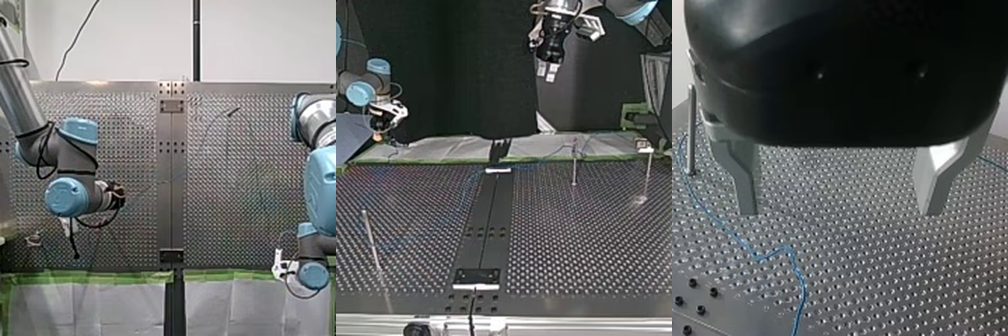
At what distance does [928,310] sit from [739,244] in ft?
0.89

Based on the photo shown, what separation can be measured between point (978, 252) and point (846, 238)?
0.694ft

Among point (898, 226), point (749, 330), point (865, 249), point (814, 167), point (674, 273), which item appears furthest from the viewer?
point (814, 167)

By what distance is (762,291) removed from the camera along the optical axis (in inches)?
22.83

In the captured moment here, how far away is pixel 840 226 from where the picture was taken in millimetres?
712

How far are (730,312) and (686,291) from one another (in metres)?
0.06

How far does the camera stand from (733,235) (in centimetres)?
64.6

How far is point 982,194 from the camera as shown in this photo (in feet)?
2.84

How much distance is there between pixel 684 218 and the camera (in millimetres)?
650

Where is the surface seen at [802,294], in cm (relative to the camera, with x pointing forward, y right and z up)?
(58.7, -4.8, -16.3)

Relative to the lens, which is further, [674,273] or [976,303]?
[976,303]

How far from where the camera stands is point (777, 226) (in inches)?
26.81

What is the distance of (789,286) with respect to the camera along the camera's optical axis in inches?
23.39

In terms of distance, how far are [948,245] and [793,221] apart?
0.24m

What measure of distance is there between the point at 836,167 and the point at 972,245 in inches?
10.49

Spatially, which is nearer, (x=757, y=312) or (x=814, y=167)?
(x=757, y=312)

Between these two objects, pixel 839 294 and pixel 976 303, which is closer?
pixel 839 294

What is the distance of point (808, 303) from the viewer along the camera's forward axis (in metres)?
0.58

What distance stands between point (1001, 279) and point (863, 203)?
0.24 m

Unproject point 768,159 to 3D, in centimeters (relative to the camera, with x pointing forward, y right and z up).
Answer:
(80.9, -12.8, 1.5)

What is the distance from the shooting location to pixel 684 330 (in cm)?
51.0

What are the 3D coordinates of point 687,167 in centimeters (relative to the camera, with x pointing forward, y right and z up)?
(72.5, -24.5, 0.1)

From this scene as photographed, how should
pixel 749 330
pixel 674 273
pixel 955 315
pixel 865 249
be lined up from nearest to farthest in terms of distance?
pixel 749 330 < pixel 674 273 < pixel 955 315 < pixel 865 249
